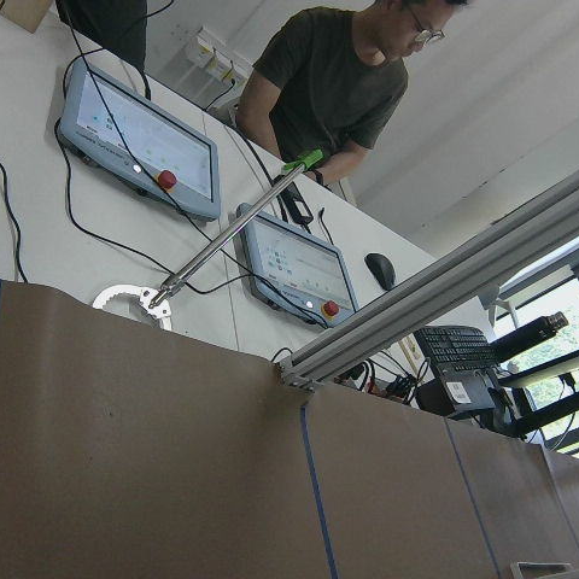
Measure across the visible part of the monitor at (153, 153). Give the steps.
Real size ≈ 29.5 cm
Endpoints: (65, 99), (219, 194)
Size in the image = √((219 - 65)² + (194 - 99)²) = 181 px
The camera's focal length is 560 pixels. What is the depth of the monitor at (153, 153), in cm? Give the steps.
Depth = focal length · real size / size in the image = 560 · 29.5 / 181 = 91.3 cm
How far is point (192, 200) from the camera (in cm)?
95.0
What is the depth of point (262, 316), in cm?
96.6
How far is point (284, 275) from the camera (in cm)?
103.6
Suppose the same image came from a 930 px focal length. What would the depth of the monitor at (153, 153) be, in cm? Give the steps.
Depth = focal length · real size / size in the image = 930 · 29.5 / 181 = 151.6 cm
